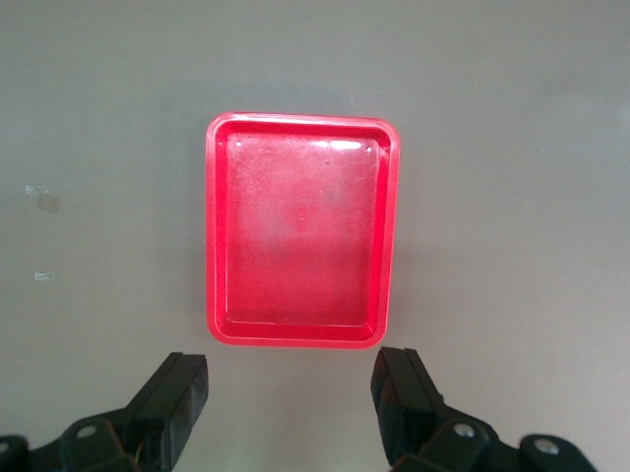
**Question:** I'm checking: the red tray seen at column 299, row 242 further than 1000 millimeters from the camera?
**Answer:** No.

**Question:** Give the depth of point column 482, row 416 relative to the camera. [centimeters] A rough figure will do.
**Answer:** Roughly 62 centimeters.

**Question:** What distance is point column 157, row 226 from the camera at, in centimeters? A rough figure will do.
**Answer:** Roughly 56 centimeters.

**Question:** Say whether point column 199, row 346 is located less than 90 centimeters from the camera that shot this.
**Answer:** Yes.

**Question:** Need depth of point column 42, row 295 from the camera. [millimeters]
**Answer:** Roughly 580 millimeters.

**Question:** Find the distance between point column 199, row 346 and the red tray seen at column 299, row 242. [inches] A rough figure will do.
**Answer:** Roughly 9 inches.

